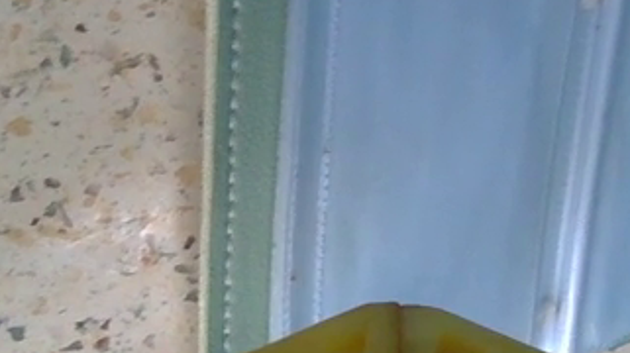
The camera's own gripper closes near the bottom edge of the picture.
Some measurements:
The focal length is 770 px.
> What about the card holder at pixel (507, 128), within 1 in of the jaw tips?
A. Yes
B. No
B.
